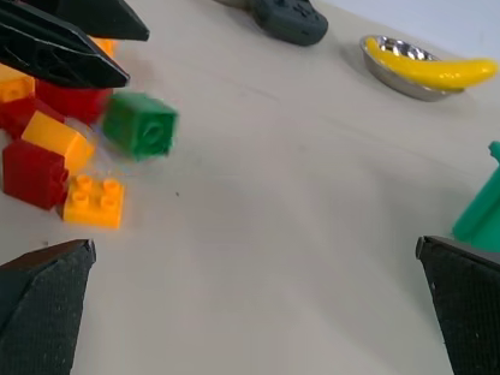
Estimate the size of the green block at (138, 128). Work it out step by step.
Real size: about 4.3 cm
Edge pixels: (132, 155), (146, 95)
Apparent size = sqrt((146 - 132)^2 + (155 - 95)^2) = 62 px
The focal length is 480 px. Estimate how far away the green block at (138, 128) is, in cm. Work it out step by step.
Distance from the camera = focal length * real size / apparent size = 480 * 4.3 / 62 = 33.3 cm
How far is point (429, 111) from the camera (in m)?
0.572
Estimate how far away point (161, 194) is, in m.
0.317
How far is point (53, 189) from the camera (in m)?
0.272
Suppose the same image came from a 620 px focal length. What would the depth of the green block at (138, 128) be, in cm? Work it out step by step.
Distance from the camera = focal length * real size / apparent size = 620 * 4.3 / 62 = 43.0 cm
